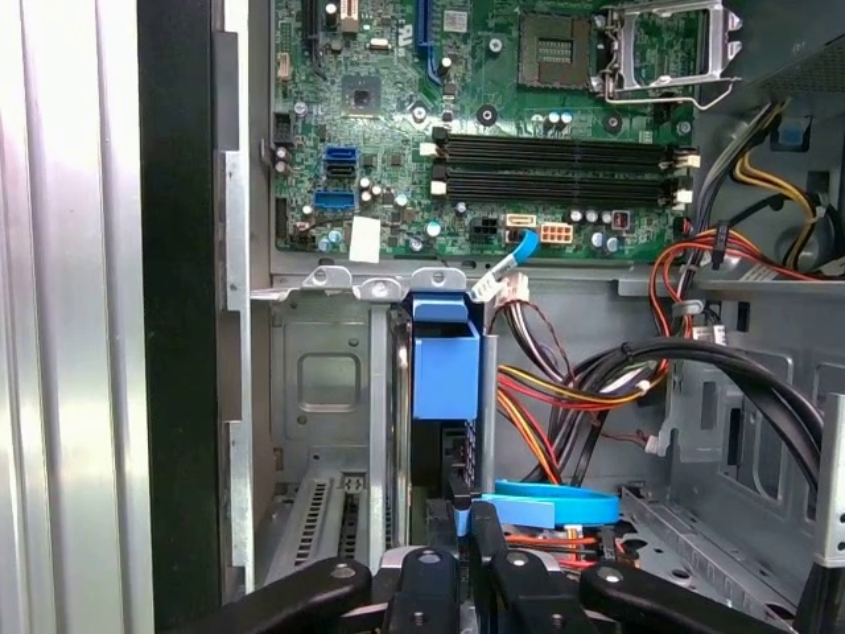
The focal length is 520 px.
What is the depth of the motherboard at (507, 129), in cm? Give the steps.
True size ~ 24.5 cm
Edge pixels: (272, 128), (691, 131)
Size in the image = sqrt((691 - 272)**2 + (131 - 128)**2) = 419 px
Distance = focal length * true size / size in the image = 520 * 24.5 / 419 = 30.4 cm
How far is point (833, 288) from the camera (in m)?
0.210
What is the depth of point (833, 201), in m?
0.334
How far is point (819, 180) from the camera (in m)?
0.332
